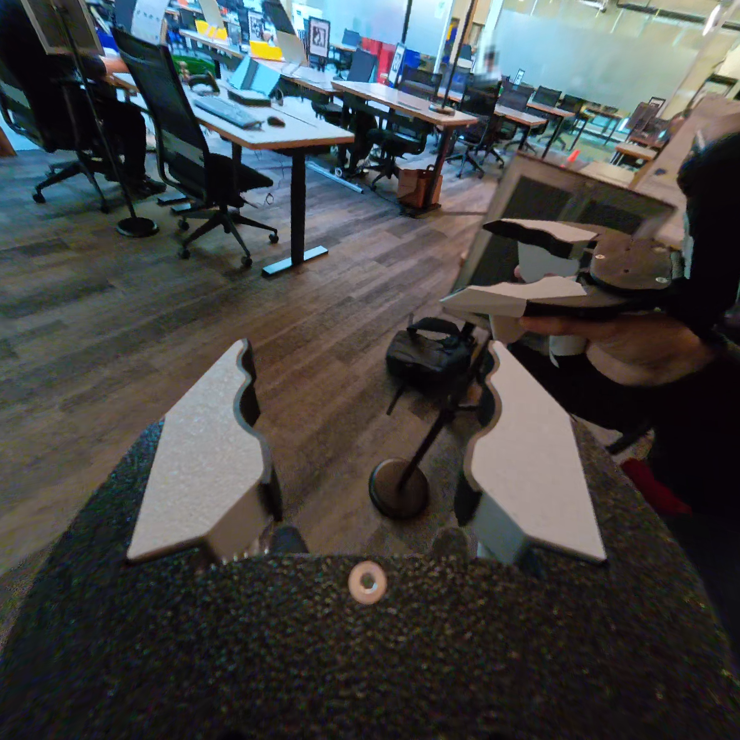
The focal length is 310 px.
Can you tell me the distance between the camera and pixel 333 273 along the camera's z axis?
2.223 metres

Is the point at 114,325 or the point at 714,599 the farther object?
the point at 114,325

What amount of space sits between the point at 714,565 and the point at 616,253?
0.832 ft

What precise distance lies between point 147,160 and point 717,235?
3893 millimetres

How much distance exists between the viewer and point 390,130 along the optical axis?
3320 mm

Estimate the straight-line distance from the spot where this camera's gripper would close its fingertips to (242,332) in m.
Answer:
1.685

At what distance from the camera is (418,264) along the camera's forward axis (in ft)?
8.265

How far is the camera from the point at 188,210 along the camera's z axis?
2.380 meters

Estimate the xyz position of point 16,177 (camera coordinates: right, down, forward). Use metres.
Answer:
(-2.607, -1.421, 2.292)

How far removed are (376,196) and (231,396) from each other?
3763mm

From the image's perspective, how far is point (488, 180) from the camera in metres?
4.535

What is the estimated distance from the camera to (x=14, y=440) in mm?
1120

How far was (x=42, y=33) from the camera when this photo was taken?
56.43 inches

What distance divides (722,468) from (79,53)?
270.8cm

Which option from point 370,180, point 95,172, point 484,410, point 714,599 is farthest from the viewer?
point 370,180

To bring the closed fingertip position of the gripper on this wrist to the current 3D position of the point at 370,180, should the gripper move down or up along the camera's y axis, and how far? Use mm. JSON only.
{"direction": "up", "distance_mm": 2210}

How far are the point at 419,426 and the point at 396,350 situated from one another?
423 mm

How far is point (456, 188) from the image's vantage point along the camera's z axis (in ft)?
13.227

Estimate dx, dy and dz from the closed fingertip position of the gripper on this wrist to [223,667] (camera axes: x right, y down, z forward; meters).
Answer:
(-0.020, 0.054, -0.111)

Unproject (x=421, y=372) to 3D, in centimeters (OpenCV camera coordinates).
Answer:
(26.1, 1.1, 156.3)

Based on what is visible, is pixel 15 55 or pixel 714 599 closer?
pixel 714 599

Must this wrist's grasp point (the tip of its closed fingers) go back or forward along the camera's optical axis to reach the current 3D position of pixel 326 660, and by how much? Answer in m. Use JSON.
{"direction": "back", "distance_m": 0.110}

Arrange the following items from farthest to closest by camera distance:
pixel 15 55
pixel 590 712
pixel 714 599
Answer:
pixel 15 55, pixel 714 599, pixel 590 712

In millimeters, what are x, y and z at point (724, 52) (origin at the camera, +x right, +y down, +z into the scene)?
(5018, -4484, 4391)

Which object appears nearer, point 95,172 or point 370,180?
point 95,172

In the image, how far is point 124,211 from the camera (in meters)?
2.259

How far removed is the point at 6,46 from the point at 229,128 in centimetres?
130.4
